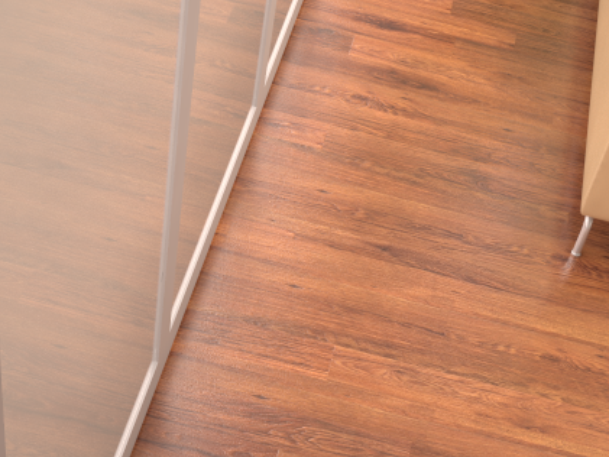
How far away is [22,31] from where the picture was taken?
4.80 feet

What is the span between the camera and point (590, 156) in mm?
3670

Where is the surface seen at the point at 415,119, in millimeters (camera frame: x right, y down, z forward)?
(358, -347, 4091)

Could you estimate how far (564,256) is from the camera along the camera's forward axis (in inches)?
147

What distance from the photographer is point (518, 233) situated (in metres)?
3.78

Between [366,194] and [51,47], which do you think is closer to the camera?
[51,47]

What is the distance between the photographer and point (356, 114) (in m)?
4.06

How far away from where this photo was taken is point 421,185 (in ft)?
12.7

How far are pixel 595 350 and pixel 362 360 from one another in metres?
0.67

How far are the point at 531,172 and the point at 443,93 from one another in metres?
0.43

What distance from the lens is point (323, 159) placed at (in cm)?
389

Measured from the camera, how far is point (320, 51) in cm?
427

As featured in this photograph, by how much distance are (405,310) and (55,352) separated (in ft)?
5.35

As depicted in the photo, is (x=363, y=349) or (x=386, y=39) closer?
(x=363, y=349)

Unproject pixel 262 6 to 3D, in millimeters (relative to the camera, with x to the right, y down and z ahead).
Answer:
(-109, -590, 3454)

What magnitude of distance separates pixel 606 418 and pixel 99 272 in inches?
65.6

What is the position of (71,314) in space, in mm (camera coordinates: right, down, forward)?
(-372, 139, 2062)

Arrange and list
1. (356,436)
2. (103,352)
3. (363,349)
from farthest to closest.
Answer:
(363,349) > (356,436) > (103,352)

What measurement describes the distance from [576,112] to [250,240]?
1302 mm

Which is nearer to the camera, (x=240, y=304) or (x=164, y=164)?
(x=164, y=164)

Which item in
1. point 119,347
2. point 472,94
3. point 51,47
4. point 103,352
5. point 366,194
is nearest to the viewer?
point 51,47

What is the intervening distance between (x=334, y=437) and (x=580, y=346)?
0.79m

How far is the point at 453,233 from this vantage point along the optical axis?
3.74 m
